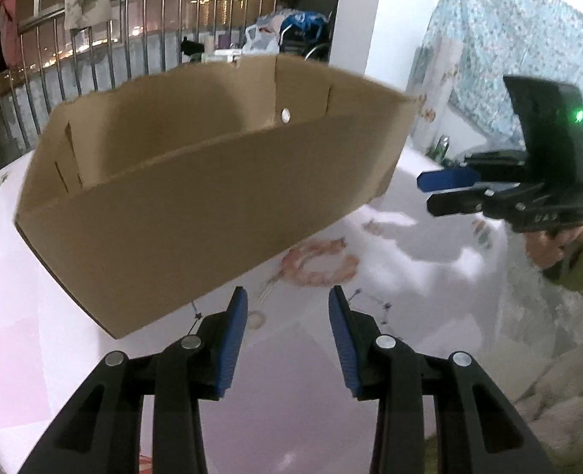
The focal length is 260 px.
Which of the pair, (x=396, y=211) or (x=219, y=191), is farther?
(x=396, y=211)

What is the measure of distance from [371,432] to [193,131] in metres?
0.359

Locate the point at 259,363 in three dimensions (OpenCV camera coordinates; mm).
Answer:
(-19, 78, 148)

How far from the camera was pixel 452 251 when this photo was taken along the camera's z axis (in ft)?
0.762

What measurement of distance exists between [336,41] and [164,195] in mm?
1559

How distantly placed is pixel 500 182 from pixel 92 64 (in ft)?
7.871

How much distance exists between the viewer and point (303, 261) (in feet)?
0.662

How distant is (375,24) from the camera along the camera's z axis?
3.077ft

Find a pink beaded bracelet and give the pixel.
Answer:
(321,263)

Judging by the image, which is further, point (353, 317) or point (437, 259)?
point (437, 259)

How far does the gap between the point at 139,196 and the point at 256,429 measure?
13.6 centimetres

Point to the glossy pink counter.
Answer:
(32,342)

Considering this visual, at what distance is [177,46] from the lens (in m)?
1.595

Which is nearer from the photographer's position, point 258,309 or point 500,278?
point 258,309

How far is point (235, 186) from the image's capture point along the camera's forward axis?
0.417 feet

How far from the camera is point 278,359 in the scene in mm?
151

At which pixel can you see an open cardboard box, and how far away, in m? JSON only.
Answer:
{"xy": [202, 197], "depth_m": 0.118}

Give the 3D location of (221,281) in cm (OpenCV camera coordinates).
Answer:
(-4.9, 3.1, 17.8)

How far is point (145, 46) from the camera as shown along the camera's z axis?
1427 millimetres

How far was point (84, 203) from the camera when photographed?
3.02 inches
